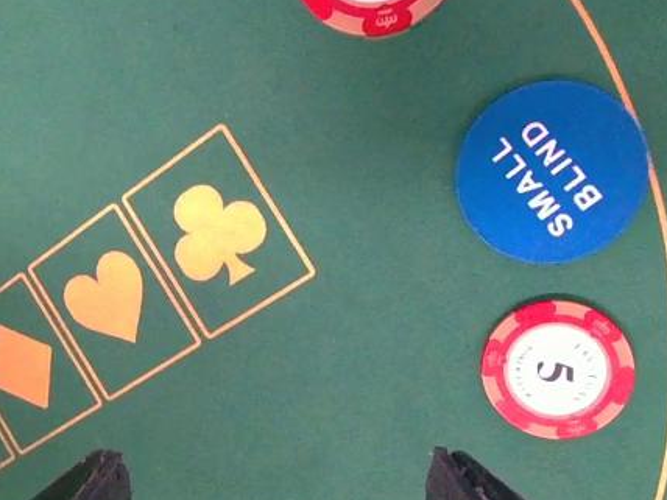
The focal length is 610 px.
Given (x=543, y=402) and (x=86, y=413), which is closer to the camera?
(x=543, y=402)

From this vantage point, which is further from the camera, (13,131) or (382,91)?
(13,131)

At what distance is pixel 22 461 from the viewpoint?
0.214 metres

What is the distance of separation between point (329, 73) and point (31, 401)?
0.155 metres

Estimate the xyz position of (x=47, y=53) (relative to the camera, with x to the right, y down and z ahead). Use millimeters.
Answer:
(-95, -66, 195)

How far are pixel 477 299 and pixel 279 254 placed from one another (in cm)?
6.0

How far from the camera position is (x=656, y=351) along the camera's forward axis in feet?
0.572

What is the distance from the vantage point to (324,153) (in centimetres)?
18.4

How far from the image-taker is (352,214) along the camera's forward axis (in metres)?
0.184

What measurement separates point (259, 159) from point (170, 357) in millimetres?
72

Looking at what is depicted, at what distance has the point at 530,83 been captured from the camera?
17.3cm

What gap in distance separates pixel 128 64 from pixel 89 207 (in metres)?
0.049

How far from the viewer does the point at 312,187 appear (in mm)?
185

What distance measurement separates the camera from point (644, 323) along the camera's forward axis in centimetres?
17.4

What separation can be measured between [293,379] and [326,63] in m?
0.097

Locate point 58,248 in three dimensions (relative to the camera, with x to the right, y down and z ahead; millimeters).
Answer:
(-95, -1, 202)

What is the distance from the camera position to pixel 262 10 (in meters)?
0.182

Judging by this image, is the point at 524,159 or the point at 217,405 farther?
the point at 217,405

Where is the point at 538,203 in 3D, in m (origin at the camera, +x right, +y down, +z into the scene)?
(0.055, -0.013, 0.171)

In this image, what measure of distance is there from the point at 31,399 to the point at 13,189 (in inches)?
3.02

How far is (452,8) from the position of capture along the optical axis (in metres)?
0.174
